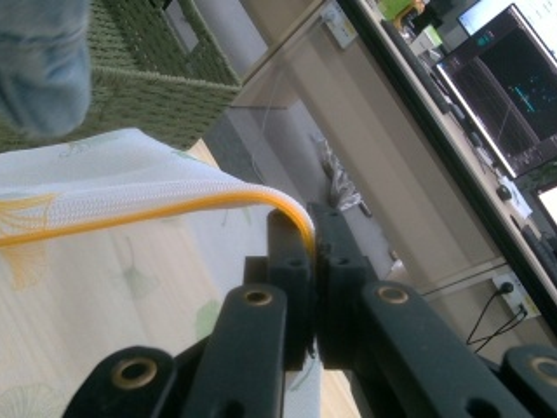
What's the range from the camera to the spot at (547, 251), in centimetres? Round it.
I'd estimate 147 cm.
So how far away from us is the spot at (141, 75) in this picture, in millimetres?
Its depth is about 309 mm.
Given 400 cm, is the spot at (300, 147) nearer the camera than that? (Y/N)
Y
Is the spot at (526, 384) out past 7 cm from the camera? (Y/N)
N
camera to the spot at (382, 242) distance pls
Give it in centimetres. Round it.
The depth is 229 cm.
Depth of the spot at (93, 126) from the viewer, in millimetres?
Estimated at 331 mm.
